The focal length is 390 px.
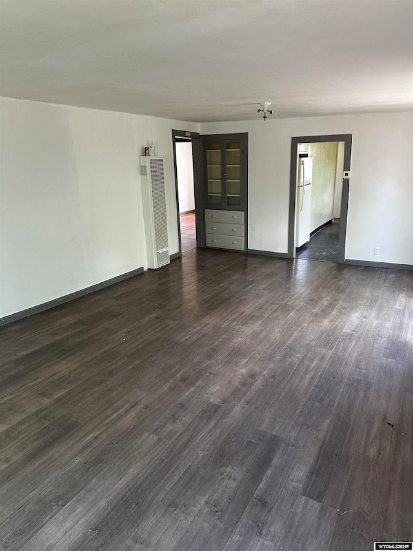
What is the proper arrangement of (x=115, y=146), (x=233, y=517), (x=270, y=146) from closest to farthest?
(x=233, y=517)
(x=115, y=146)
(x=270, y=146)

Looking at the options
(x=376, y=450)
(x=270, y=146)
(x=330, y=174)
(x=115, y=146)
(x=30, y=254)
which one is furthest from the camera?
(x=330, y=174)

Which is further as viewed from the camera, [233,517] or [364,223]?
[364,223]

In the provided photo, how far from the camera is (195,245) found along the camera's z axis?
26.5 feet

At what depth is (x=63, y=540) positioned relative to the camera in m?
1.81

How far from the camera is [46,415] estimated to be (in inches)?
107

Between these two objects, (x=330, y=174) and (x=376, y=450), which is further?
(x=330, y=174)

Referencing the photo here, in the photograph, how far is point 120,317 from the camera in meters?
4.42

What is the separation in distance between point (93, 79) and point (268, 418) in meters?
2.81

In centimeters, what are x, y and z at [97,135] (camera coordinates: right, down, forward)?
(-141, -180, 502)

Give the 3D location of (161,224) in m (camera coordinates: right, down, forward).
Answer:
(-0.73, -0.82, 6.24)

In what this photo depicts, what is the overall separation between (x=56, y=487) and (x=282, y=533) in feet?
3.98

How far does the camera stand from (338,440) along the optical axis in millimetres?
2408

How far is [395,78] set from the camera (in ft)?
10.3

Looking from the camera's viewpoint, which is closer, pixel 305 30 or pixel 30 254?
pixel 305 30

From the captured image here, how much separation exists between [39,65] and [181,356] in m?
2.46

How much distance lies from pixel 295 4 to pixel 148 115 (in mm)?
4442

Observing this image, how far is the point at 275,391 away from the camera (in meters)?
2.94

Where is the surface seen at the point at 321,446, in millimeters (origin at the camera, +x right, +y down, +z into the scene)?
(700, 1041, 2371)

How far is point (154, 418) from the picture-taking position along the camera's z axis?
8.74 feet

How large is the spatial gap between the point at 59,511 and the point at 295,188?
5739 millimetres

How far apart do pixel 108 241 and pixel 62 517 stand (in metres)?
3.92

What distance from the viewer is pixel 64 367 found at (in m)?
3.36
